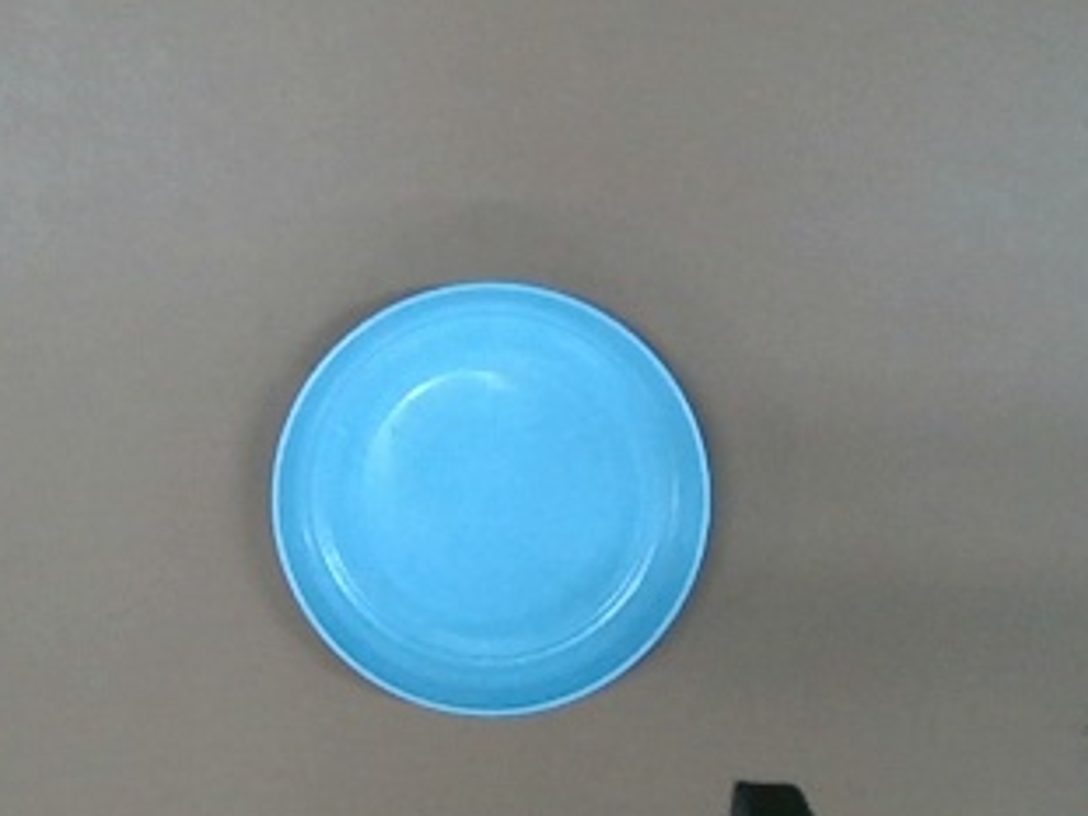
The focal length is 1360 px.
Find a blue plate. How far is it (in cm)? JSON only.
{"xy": [491, 492], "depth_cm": 64.2}
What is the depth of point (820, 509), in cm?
64.5
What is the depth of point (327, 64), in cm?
63.4
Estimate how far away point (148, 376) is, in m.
0.644
